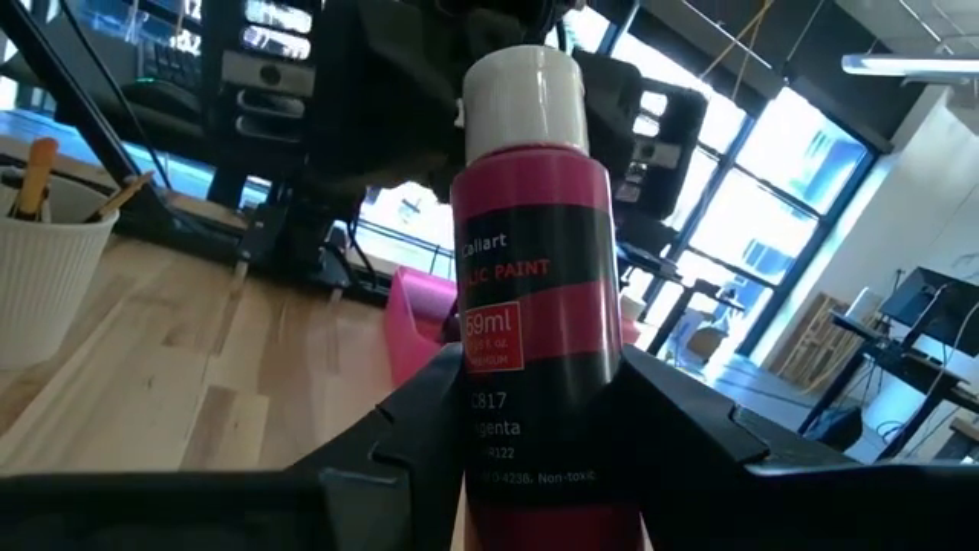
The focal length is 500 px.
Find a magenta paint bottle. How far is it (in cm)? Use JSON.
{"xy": [531, 205], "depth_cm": 8.7}
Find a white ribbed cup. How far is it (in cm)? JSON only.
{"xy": [49, 251], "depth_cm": 29.1}
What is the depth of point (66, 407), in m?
0.303
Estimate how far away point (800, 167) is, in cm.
406.9
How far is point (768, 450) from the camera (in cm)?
6.0
